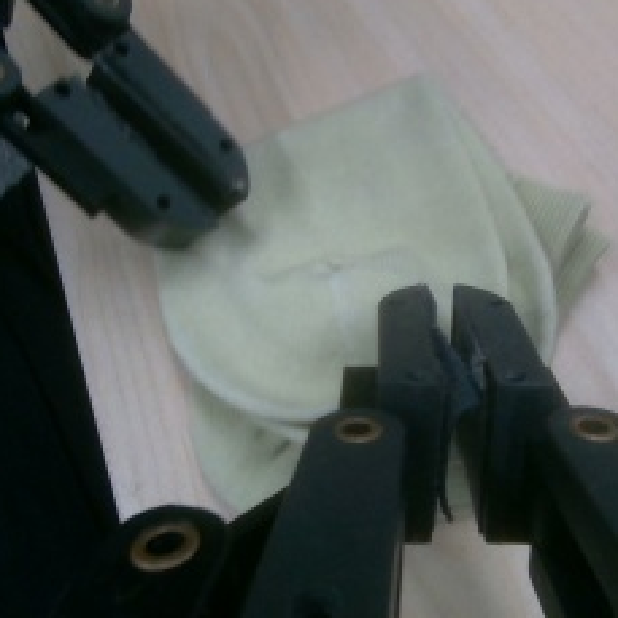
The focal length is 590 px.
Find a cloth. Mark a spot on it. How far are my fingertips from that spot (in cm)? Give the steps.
Where the fingertips would meet: at (431, 328), depth ~ 11.2 cm
Cloth: at (354, 241), depth ~ 12.7 cm
Forward = object depth - fingertip depth = 12.7 - 11.2 = 1.5 cm
Right of the fingertips ~ -1.5 cm
Down from the fingertips ~ -1.8 cm
Straight-line distance = sqrt(forward**2 + right**2 + down**2) = sqrt(1.5**2 + (-1.5)**2 + (-1.8)**2) = 2.8 cm
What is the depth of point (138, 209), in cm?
11.7
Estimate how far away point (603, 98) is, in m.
0.16
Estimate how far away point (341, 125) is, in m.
0.15
